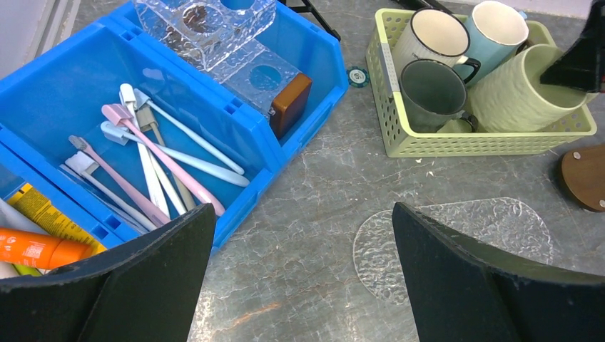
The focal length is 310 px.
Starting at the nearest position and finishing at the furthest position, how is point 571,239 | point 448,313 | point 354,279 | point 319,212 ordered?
point 448,313 → point 354,279 → point 319,212 → point 571,239

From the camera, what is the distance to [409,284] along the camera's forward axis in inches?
4.94

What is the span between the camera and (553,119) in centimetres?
38.7

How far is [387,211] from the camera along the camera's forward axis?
0.411 m

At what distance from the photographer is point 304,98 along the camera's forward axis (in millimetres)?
389

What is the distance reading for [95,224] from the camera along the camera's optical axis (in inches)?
9.53

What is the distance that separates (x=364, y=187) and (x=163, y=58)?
284 mm

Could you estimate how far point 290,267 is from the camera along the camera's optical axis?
36.4 cm

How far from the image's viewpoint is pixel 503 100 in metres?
0.402

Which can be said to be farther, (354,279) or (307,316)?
(354,279)

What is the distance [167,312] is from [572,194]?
554 millimetres

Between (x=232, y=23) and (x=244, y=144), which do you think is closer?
(x=232, y=23)

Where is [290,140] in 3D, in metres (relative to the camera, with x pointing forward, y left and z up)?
(0.366, 0.021, 0.037)

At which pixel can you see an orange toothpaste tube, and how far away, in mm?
(43,249), 271 mm

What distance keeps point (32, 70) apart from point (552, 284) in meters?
0.392

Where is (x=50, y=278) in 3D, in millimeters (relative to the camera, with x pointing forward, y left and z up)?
(63, 53, -22)

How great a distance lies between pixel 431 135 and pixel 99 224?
1.156 feet

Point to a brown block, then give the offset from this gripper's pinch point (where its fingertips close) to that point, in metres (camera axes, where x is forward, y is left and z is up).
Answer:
[289, 103], offset (0.206, 0.019, 0.097)

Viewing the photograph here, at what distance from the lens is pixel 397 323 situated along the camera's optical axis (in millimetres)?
360
